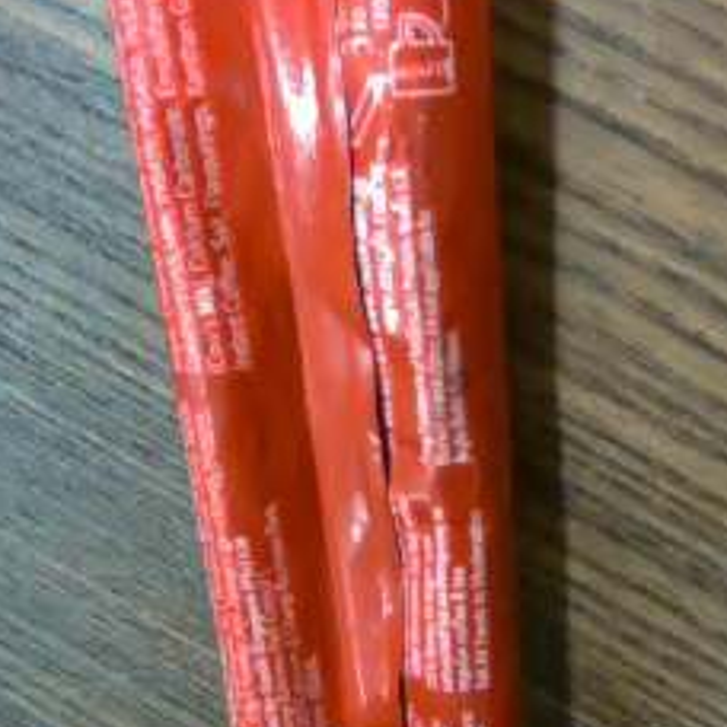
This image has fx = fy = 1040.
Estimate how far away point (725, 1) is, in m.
0.08
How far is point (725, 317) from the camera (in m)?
0.08
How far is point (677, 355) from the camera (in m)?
0.09
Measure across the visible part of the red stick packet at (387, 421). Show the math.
Real size ~ 2.6 cm
Opposite edges: (187, 433), (505, 414)
Apparent size = sqrt((505 - 187)**2 + (433 - 414)**2) = 319 px
